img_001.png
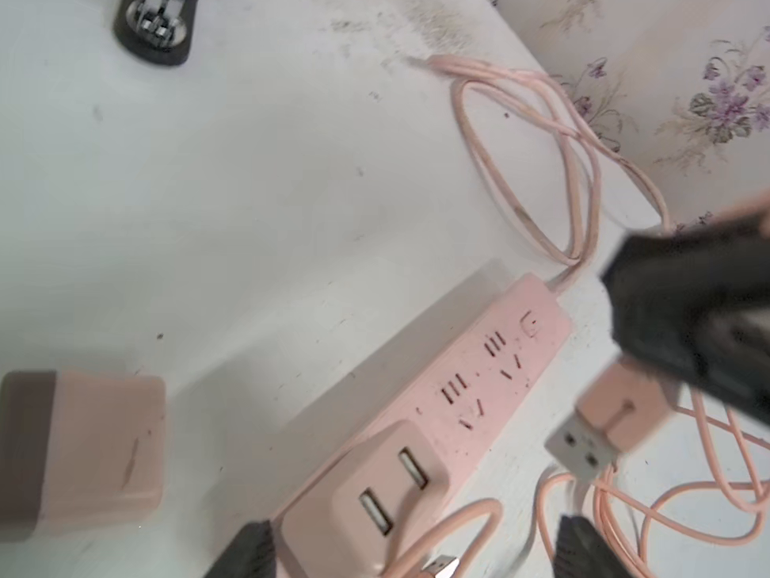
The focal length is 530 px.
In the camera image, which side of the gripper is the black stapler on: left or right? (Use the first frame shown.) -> left
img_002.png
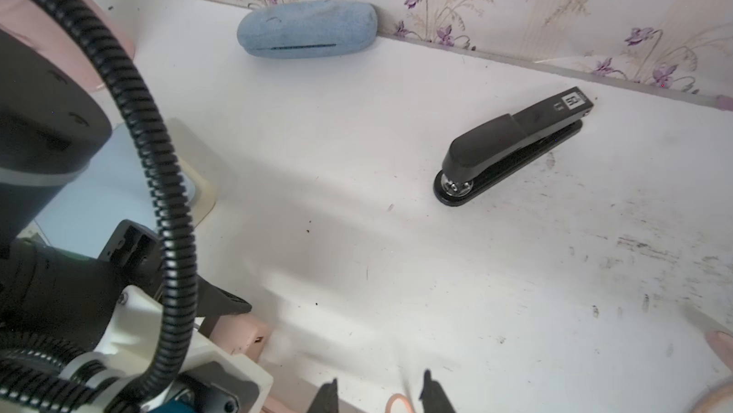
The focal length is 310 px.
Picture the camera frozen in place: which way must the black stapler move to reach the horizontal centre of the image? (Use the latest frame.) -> left
